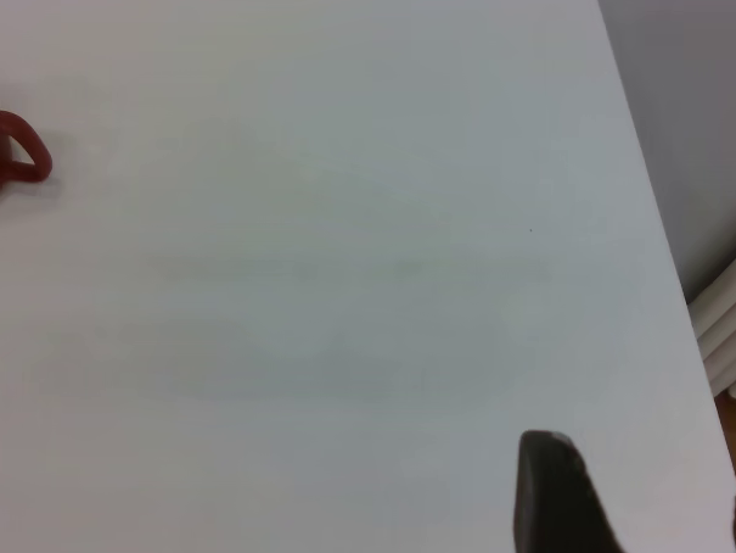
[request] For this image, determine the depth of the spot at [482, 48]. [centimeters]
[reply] Around 66.7 centimeters.
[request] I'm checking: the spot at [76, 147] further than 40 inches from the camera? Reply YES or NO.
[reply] NO
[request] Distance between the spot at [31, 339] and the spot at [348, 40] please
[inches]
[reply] My estimate is 14.3 inches.
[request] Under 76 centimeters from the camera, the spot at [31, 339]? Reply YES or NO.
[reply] YES
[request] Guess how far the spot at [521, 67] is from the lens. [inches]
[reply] 25.9 inches or so.
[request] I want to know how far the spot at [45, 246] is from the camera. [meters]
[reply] Close to 0.522 meters.
